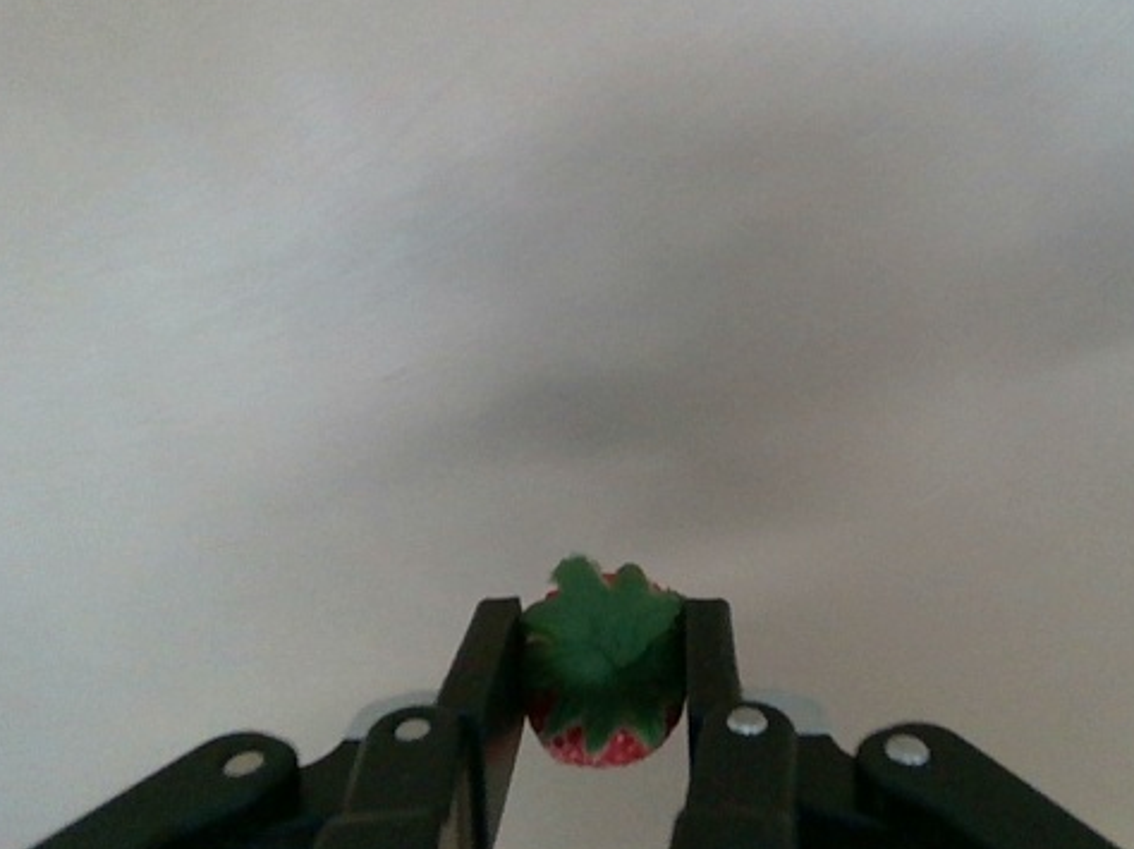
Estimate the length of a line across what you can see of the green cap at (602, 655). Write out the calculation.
Real size ≈ 2.7 cm
Endpoints: (602, 572), (602, 744)
Size in pixels = 744 - 572 = 172 px
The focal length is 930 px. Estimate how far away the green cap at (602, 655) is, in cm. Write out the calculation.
Distance = focal length · real size / size in pixels = 930 · 2.7 / 172 = 14.6 cm
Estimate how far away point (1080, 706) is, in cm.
29.9
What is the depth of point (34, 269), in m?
0.34
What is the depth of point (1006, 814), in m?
0.10
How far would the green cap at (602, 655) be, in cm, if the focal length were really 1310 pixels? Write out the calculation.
Distance = focal length · real size / size in pixels = 1310 · 2.7 / 172 = 20.6 cm
